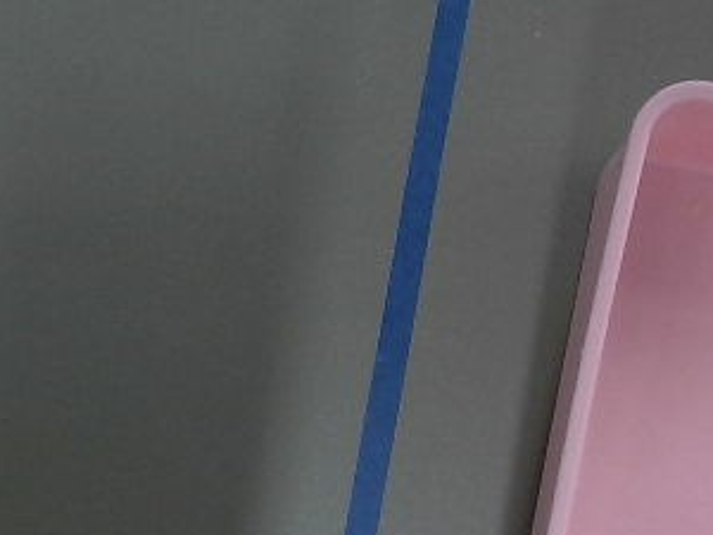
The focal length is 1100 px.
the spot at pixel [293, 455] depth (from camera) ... 35.5 cm
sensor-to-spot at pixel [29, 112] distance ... 35.5 cm
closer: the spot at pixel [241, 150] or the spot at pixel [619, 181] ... the spot at pixel [619, 181]
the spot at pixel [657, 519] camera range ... 34.6 cm
